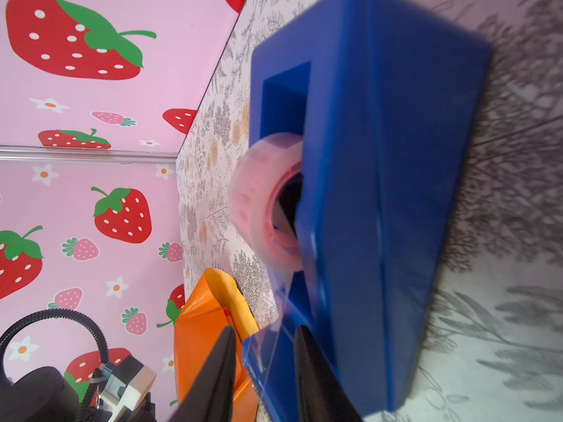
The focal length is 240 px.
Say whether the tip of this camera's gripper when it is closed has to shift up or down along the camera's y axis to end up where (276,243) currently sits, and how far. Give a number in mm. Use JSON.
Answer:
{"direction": "up", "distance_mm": 38}

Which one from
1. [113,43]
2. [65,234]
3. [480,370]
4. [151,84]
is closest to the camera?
[480,370]

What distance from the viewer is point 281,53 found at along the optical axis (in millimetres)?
78

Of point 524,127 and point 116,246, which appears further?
point 116,246

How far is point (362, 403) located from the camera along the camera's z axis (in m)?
0.11

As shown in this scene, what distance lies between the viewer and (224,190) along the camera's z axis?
35.6 cm

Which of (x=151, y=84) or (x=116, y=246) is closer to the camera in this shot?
(x=151, y=84)

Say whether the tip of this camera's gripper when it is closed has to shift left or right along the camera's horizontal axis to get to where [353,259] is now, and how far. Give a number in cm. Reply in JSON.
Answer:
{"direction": "right", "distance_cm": 3.0}

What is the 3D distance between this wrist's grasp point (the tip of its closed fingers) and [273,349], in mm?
10

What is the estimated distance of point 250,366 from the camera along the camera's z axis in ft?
0.38

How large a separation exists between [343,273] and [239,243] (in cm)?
24.9

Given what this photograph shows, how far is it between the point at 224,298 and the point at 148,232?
0.60 meters

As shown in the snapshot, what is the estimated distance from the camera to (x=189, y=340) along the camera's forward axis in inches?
12.32

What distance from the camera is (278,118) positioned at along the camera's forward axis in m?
0.10

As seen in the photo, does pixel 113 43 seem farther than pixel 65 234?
No

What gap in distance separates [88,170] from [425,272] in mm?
947

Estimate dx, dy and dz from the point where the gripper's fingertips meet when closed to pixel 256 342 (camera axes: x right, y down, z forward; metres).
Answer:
(-0.005, 0.012, 0.021)

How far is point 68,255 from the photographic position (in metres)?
0.69

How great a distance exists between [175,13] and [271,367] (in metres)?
0.39

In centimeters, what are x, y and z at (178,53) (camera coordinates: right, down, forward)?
(-17.0, -24.2, 37.1)

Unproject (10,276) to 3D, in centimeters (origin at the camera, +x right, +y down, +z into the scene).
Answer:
(-76.7, 17.4, 61.8)

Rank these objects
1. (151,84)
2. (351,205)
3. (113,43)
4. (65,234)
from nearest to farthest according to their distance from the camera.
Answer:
(351,205) < (113,43) < (151,84) < (65,234)

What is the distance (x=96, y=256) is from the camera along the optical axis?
2.378ft

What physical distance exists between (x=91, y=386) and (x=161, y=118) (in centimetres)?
52.7

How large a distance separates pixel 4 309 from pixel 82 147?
475mm

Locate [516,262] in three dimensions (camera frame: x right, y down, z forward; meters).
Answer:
(0.079, 0.016, 0.086)

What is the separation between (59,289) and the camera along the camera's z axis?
672 mm
